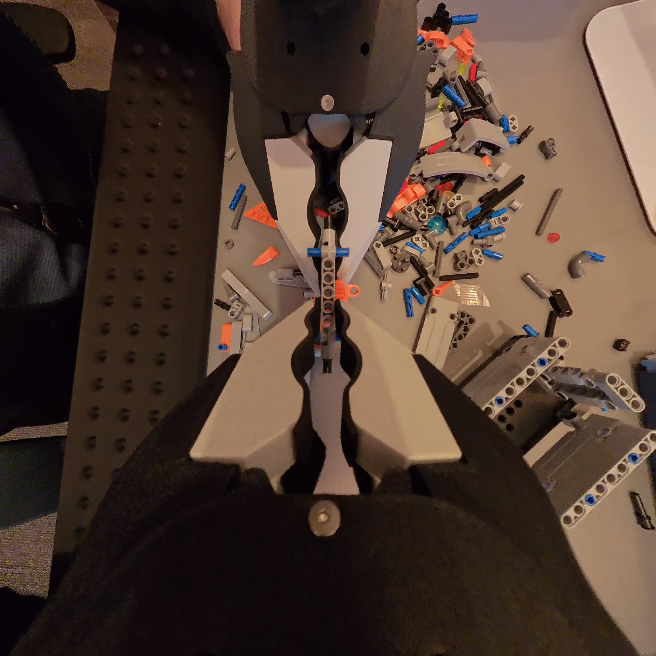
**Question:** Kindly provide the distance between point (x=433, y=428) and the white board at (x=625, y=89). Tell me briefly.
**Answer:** Somewhere around 0.368 m.

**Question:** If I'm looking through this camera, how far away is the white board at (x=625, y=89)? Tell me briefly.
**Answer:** About 0.238 m.

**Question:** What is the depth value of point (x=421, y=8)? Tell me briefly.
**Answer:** That's 0.255 m.

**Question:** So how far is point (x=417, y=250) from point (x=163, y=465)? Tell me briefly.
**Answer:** roughly 0.221 m

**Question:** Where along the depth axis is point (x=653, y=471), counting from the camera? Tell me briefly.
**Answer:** 0.207 m.

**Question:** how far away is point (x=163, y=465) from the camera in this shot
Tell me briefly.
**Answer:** Roughly 0.061 m.

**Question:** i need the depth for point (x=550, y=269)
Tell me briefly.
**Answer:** Roughly 0.229 m.

